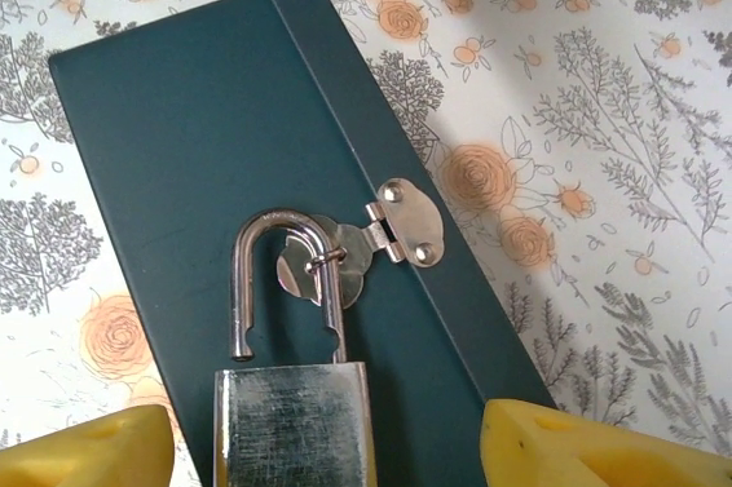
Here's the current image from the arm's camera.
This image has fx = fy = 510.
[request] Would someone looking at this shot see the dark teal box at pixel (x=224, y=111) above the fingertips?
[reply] Yes.
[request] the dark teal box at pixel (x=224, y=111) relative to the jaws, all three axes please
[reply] 0.025 meters left, 0.046 meters up and 0.058 meters forward, gripper frame.
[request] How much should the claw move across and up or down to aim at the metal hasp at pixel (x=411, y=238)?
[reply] 0.020 meters right and 0.021 meters up, then it's aligned.
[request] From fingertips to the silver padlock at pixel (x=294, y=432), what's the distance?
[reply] About 0.007 meters straight-line.
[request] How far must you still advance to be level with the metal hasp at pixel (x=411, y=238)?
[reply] That'd be 0.037 meters.
